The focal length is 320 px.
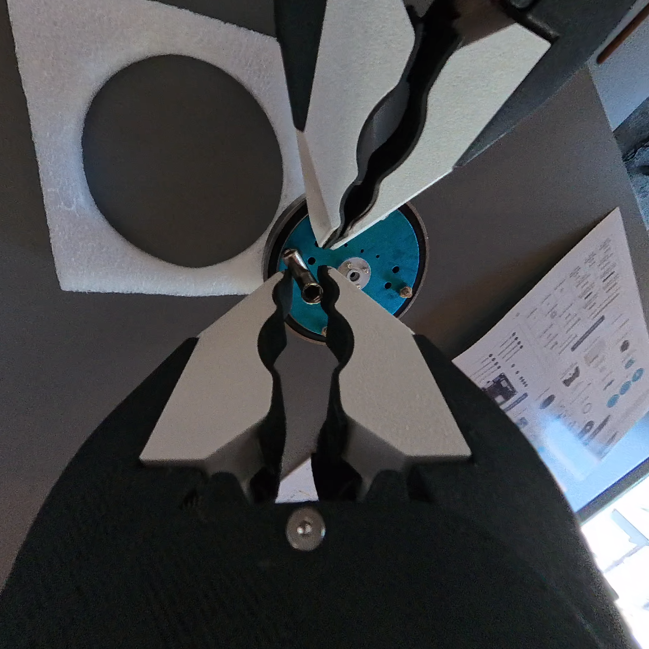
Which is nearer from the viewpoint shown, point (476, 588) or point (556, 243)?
point (476, 588)

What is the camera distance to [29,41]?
0.353 ft

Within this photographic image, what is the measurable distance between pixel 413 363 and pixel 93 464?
75 mm

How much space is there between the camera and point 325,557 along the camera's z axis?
0.050 m

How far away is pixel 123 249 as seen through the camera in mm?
152

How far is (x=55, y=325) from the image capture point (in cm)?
16.9

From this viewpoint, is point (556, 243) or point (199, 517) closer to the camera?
point (199, 517)

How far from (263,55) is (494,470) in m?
0.170

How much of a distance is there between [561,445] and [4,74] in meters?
0.486

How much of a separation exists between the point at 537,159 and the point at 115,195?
0.801 ft

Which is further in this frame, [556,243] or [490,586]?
[556,243]

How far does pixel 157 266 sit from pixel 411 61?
141mm

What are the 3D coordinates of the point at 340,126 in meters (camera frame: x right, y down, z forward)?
(0.005, -0.064, 0.100)

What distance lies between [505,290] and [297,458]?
0.212 metres

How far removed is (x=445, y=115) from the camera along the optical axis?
0.100m

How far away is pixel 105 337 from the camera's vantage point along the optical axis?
0.592 ft

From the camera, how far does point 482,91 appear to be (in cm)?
9.4

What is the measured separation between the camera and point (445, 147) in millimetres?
109

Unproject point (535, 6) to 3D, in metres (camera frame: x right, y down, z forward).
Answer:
(0.052, -0.080, 0.078)

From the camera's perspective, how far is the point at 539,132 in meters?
0.194

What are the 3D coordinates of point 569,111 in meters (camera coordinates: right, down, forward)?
(0.145, -0.129, 0.192)
